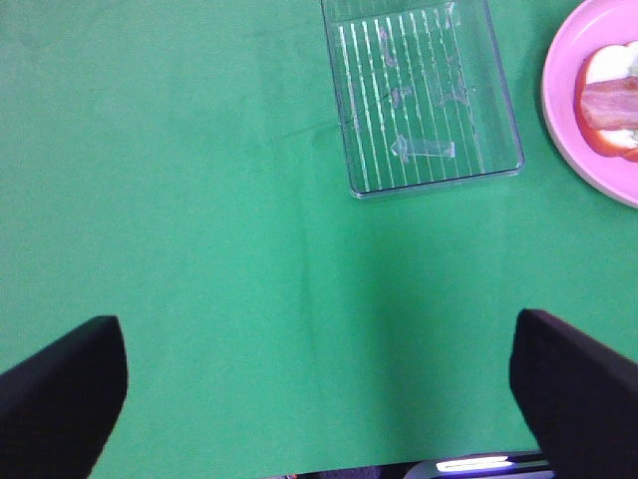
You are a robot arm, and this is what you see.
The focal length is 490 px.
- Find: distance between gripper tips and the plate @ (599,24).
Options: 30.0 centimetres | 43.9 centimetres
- 43.9 centimetres
